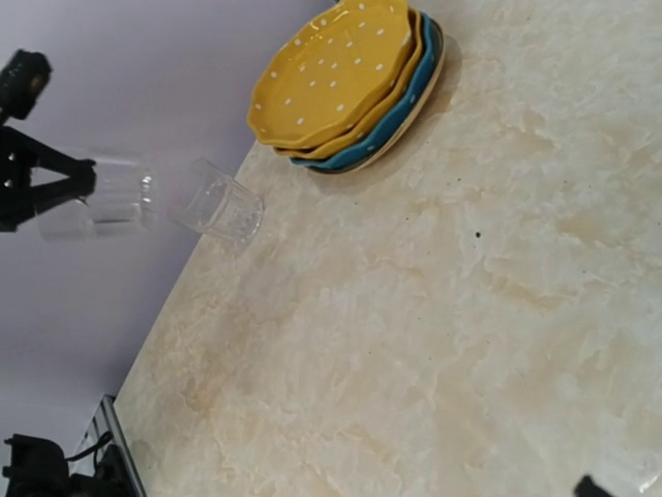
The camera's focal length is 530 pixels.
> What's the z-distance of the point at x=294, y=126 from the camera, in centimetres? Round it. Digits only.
50
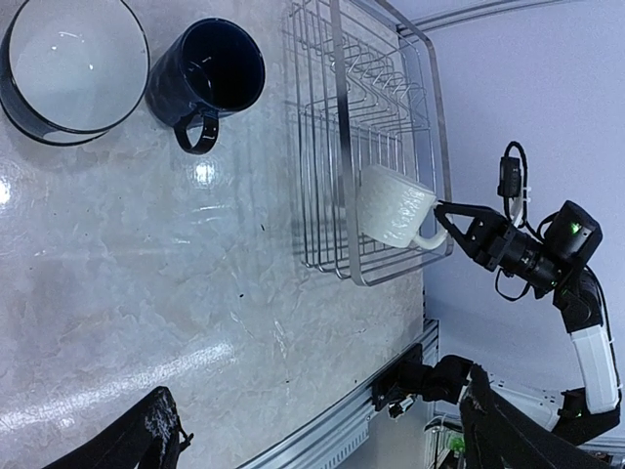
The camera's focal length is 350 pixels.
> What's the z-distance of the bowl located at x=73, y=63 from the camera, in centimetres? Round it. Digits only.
23
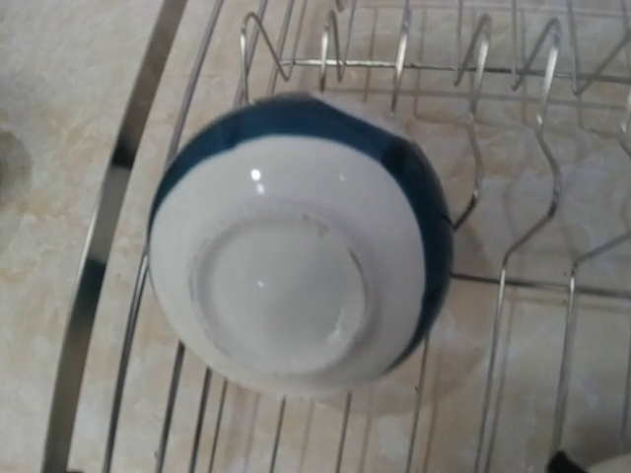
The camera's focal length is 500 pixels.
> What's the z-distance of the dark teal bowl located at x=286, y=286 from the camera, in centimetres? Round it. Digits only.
15
